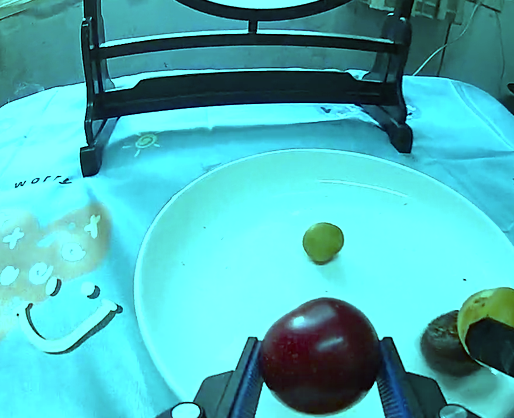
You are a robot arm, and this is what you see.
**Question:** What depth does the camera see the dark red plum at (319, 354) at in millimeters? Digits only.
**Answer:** 92

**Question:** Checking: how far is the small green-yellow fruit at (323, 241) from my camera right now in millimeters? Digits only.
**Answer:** 232

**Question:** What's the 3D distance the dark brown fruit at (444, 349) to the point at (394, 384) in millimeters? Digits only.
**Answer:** 105

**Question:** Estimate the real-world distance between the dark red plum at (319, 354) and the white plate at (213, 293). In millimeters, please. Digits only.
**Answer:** 135

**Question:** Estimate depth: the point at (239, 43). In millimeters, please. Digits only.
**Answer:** 358

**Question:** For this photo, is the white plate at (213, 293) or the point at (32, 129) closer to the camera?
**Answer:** white plate at (213, 293)

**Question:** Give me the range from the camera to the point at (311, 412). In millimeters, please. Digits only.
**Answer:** 95

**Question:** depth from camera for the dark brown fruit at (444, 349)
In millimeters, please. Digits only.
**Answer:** 163

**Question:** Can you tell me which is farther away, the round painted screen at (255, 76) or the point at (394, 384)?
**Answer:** round painted screen at (255, 76)

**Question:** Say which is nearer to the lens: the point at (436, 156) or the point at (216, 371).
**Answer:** point at (216, 371)

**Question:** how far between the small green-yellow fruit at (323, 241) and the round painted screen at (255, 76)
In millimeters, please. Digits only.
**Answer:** 237

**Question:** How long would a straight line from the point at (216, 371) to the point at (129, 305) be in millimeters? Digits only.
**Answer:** 79

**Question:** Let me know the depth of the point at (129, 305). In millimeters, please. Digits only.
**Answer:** 216

